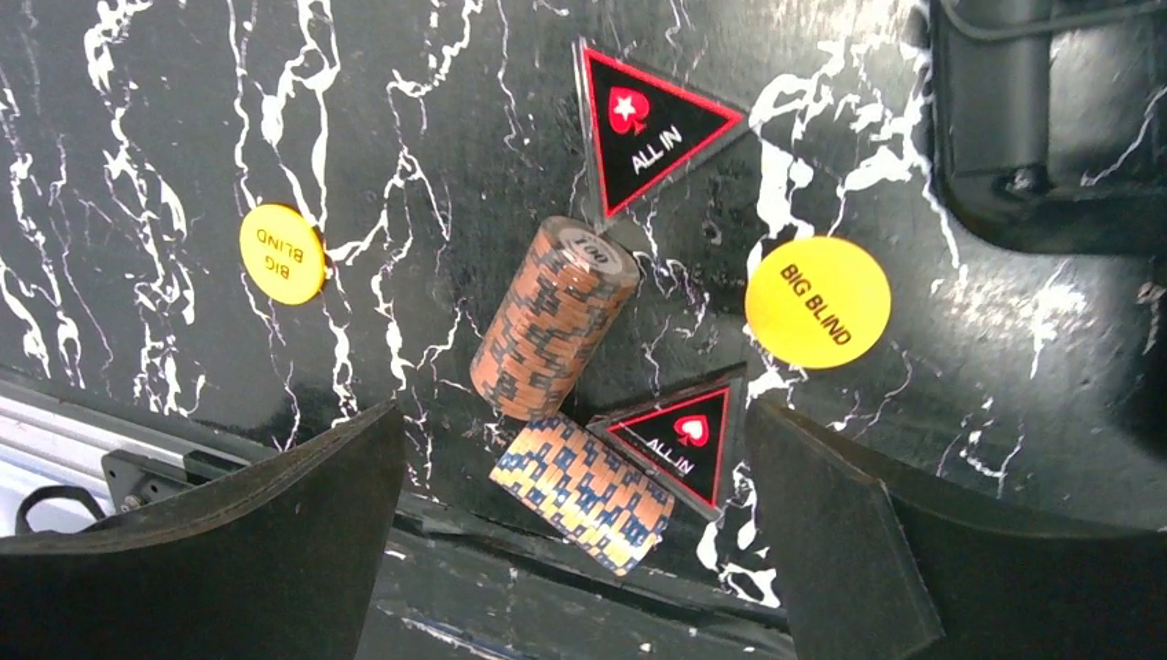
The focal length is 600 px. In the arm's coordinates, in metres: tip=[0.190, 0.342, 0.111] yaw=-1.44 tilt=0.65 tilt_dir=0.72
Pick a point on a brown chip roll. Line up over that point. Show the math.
Brown chip roll: pixel (553, 321)
Spot straight below the gripper: (670, 308)
Offset right in the picture ~ -0.032 m
Offset up in the picture ~ 0.003 m
Picture right, in the arm's axes = (cos(yaw), sin(yaw)) = (cos(-1.44), sin(-1.44)) = (0.130, -0.991)
Picture up, in the arm's axes = (-sin(yaw), cos(yaw)) = (0.991, 0.130)
Move = offset right * picture right + offset up * picture up = -0.032 * (0.130, -0.991) + 0.003 * (0.991, 0.130) = (-0.001, 0.032) m
Goal = tip + move = (0.190, 0.342) + (-0.001, 0.032) = (0.189, 0.374) m
Distance to move = sqrt((-0.001)**2 + 0.032**2) = 0.032 m
Already lined up (within 0.02 m)? 0.032 >= 0.02, so no
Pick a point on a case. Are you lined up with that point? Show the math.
Case: pixel (1031, 110)
Spot straight below the gripper: (670, 308)
Offset right in the picture ~ 0.098 m
Offset up in the picture ~ 0.072 m
Picture right, in the arm's axes = (cos(yaw), sin(yaw)) = (cos(-1.44), sin(-1.44)) = (0.130, -0.991)
Picture up, in the arm's axes = (-sin(yaw), cos(yaw)) = (0.991, 0.130)
Move = offset right * picture right + offset up * picture up = 0.098 * (0.130, -0.991) + 0.072 * (0.991, 0.130) = (0.084, -0.088) m
Goal = tip + move = (0.190, 0.342) + (0.084, -0.088) = (0.274, 0.254) m
Distance to move = sqrt(0.084**2 + (-0.088)**2) = 0.122 m
Lined up (within 0.02 m)? 0.122 >= 0.02, so no
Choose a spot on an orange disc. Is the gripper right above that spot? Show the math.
Orange disc: pixel (816, 301)
Spot straight below the gripper: (670, 308)
Offset right in the picture ~ 0.052 m
Offset up in the picture ~ 0.009 m
Picture right, in the arm's axes = (cos(yaw), sin(yaw)) = (cos(-1.44), sin(-1.44)) = (0.130, -0.991)
Picture up, in the arm's axes = (-sin(yaw), cos(yaw)) = (0.991, 0.130)
Move = offset right * picture right + offset up * picture up = 0.052 * (0.130, -0.991) + 0.009 * (0.991, 0.130) = (0.016, -0.050) m
Goal = tip + move = (0.190, 0.342) + (0.016, -0.050) = (0.206, 0.292) m
Distance to move = sqrt(0.016**2 + (-0.050)**2) = 0.052 m
Lined up (within 0.02 m)? 0.052 >= 0.02, so no
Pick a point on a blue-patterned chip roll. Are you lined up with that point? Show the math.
Blue-patterned chip roll: pixel (585, 492)
Spot straight below the gripper: (670, 308)
Offset right in the picture ~ -0.022 m
Offset up in the picture ~ -0.068 m
Picture right, in the arm's axes = (cos(yaw), sin(yaw)) = (cos(-1.44), sin(-1.44)) = (0.130, -0.991)
Picture up, in the arm's axes = (-sin(yaw), cos(yaw)) = (0.991, 0.130)
Move = offset right * picture right + offset up * picture up = -0.022 * (0.130, -0.991) + (-0.068) * (0.991, 0.130) = (-0.070, 0.013) m
Goal = tip + move = (0.190, 0.342) + (-0.070, 0.013) = (0.120, 0.355) m
Distance to move = sqrt((-0.070)**2 + 0.013**2) = 0.071 m
Lined up (within 0.02 m)? 0.071 >= 0.02, so no
